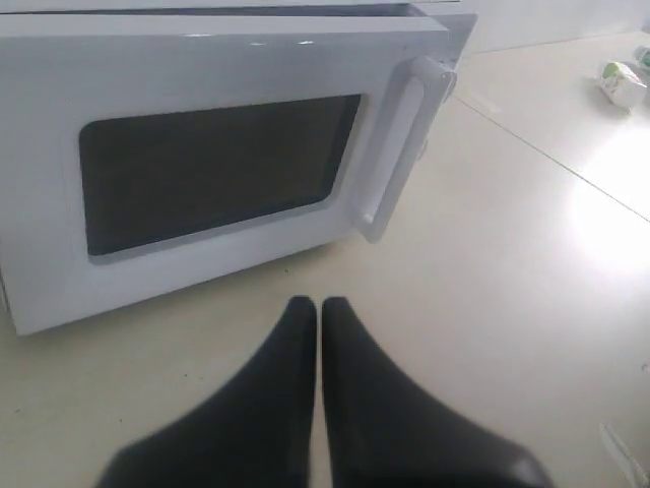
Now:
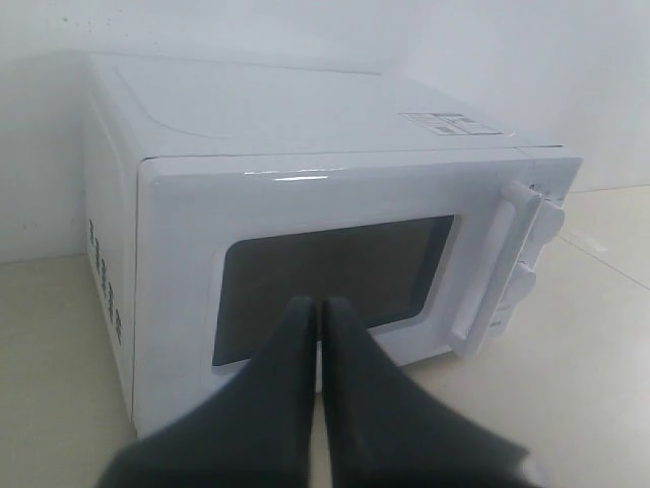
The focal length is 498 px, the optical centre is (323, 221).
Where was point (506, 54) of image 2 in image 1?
out of view
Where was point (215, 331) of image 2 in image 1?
[84, 221]
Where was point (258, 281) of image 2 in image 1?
[124, 164]
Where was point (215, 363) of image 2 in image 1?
[92, 252]
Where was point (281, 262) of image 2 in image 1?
[149, 142]
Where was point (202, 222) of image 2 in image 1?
[35, 98]
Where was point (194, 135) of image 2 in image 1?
out of view
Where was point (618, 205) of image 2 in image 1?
[515, 64]
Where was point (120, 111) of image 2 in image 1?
out of view
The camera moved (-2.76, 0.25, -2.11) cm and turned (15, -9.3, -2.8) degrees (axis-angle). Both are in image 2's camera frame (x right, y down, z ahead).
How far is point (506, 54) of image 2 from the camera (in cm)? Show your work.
Same point in image 1: out of view, so can't triangulate
Depth by eye ≈ 79.0 cm
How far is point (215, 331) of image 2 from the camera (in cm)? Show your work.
Same point in image 1: (84, 221)
Lens distortion: small
With the camera's turn undone = (84, 221) rotated by (-15, 9.3, 2.8) degrees = (169, 341)
Disparity in x = 169 − 215 = -46 px
Pixels from centre = 169 − 323 = -154 px
Depth = (focal length × move right − pixels from centre × move ahead) / disparity = (498 × (-2.76) − (-154) × (-2.11)) / (-46) = (-1374.48 − 324.94) / (-46) = -1699.42 / (-46) = 36.9 cm
